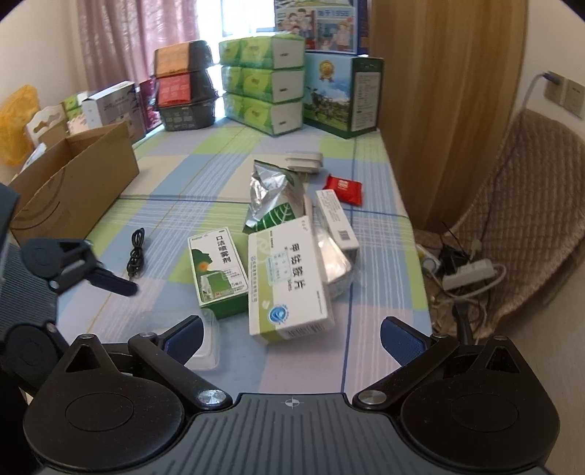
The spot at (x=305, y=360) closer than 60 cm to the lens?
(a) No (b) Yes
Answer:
(b)
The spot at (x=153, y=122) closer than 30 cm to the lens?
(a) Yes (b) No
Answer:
(b)
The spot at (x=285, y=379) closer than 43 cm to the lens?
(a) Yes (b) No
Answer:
(a)
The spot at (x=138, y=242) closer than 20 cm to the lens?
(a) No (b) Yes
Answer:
(a)
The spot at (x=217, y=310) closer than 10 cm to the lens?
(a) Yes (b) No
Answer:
(b)
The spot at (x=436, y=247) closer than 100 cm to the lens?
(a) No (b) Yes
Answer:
(b)
